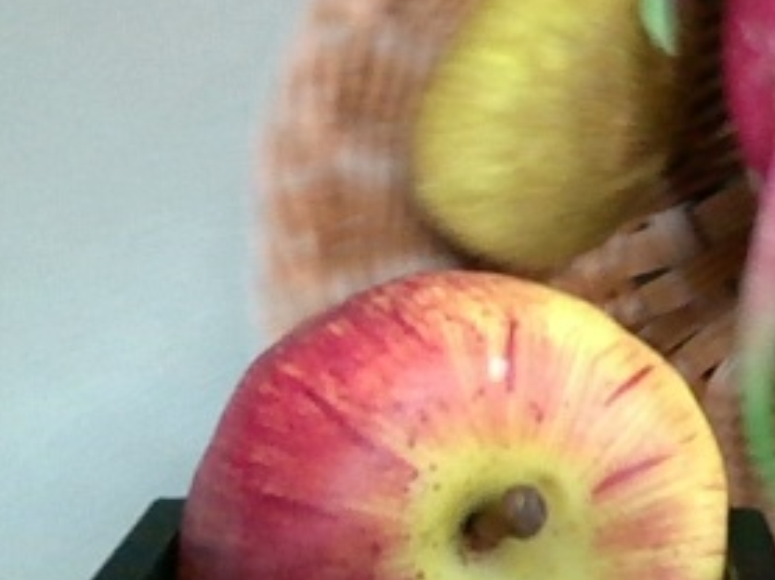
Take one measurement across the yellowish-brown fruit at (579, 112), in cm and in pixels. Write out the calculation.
Actual size ≈ 5.1 cm
Edge pixels: (433, 76), (673, 136)
Size in the image = √((673 - 433)² + (136 - 76)²) = 247 px
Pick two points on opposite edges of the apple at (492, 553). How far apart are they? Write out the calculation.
Actual size ≈ 6.6 cm
Edge pixels: (182, 553), (723, 553)
Size in the image = 723 - 182 = 541 px
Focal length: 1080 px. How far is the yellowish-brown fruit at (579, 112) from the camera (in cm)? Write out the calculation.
Distance from the camera = focal length × actual size / size in the image = 1080 × 5.1 / 247 = 22.3 cm
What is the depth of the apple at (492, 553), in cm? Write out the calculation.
Distance from the camera = focal length × actual size / size in the image = 1080 × 6.6 / 541 = 13.2 cm
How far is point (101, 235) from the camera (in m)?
0.292
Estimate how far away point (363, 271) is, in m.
0.229
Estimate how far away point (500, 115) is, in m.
0.207
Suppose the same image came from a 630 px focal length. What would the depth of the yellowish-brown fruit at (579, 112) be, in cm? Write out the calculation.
Distance from the camera = focal length × actual size / size in the image = 630 × 5.1 / 247 = 13.0 cm
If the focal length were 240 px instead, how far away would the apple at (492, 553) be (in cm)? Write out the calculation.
Distance from the camera = focal length × actual size / size in the image = 240 × 6.6 / 541 = 2.9 cm
